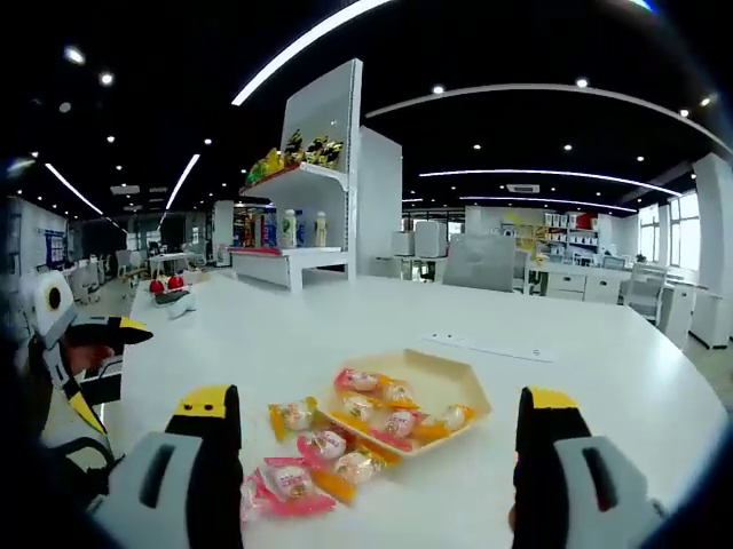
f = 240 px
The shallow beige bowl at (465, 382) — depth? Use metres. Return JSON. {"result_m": 0.299}
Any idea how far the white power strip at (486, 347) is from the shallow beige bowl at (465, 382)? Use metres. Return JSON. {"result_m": 0.179}
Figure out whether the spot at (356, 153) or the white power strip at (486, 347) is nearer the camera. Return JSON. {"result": "white power strip at (486, 347)"}
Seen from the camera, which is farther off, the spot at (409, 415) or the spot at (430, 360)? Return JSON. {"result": "spot at (430, 360)"}
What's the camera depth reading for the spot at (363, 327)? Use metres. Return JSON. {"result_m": 0.576}
